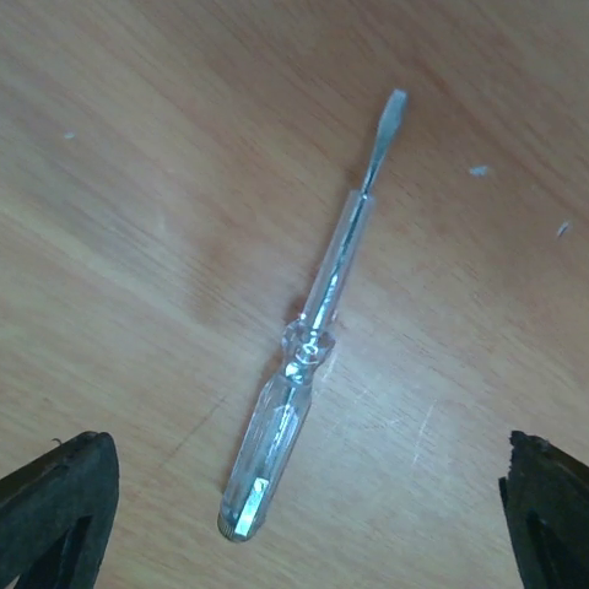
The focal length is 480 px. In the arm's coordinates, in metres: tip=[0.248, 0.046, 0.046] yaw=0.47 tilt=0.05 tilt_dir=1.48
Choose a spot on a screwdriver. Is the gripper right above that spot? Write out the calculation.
Screwdriver: pixel (279, 416)
Where the gripper would land: (307, 365)
Gap right in the picture ~ -0.008 m
Gap up in the picture ~ -0.017 m
Picture right, in the arm's axes = (cos(yaw), sin(yaw)) = (cos(0.47), sin(0.47)) = (0.892, 0.453)
Picture up, in the arm's axes = (-sin(yaw), cos(yaw)) = (-0.453, 0.892)
Move = gap right * picture right + gap up * picture up = -0.008 * (0.892, 0.453) + (-0.017) * (-0.453, 0.892) = (0.001, -0.019) m
Goal = tip + move = (0.248, 0.046) + (0.001, -0.019) = (0.249, 0.027) m
Distance to move = sqrt(0.001**2 + (-0.019)**2) = 0.019 m
Lined up (within 0.02 m)? 0.019 < 0.02, so yes
